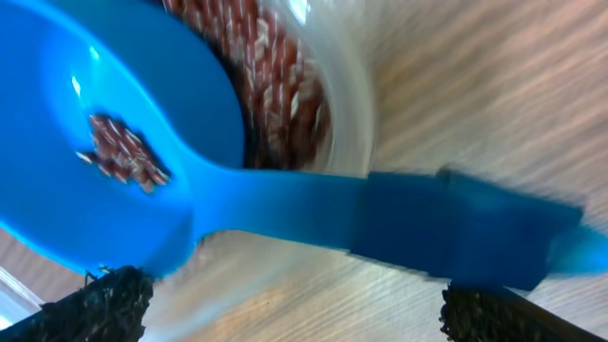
For the fingertips to be even with the blue scoop near column 117, row 229, the arm must advance 28 millimetres.
The off-center distance of the blue scoop near column 117, row 229 from the gripper centerline is 73 millimetres left.
